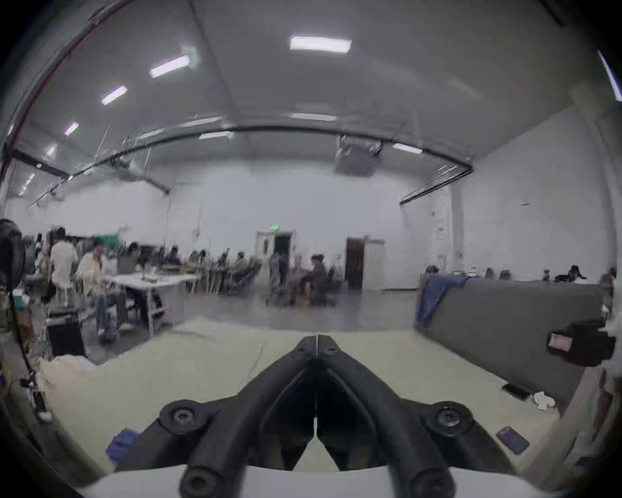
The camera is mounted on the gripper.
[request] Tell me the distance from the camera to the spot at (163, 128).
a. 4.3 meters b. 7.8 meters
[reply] a
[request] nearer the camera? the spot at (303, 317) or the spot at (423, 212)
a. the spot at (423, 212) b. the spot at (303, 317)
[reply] b
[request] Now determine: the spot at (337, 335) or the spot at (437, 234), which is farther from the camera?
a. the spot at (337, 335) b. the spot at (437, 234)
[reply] b
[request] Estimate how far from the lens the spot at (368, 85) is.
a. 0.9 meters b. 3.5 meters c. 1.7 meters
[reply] b
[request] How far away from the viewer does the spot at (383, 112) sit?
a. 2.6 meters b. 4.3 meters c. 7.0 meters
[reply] b
